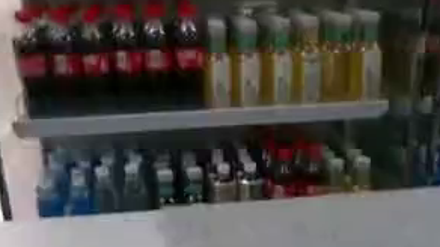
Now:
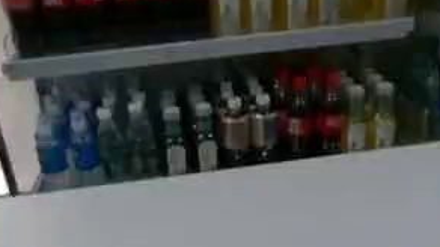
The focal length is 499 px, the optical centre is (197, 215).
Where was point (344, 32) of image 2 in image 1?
[324, 110]
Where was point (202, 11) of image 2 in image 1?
[197, 85]
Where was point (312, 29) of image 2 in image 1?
[296, 106]
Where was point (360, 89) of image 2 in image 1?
[340, 161]
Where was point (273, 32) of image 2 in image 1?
[260, 107]
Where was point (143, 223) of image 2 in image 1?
[117, 245]
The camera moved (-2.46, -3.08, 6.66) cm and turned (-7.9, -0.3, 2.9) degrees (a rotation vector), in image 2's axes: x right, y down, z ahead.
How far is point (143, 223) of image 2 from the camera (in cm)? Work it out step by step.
Same point in image 1: (117, 245)
Lens distortion: small
Without the rotation = (117, 245) rotated by (7.9, 0.3, -2.9) degrees = (120, 180)
Disparity in y = 180 − 223 = -43 px
Pixels from centre = 180 − 215 = -35 px
Depth = (focal length × move down − pixels from centre × move ahead) ÷ disparity = (499 × (-3.08) − (-35) × 6.66) ÷ (-43) = (-1536.92 − (-233.1)) ÷ (-43) = -1303.82 ÷ (-43) = 30.3 cm
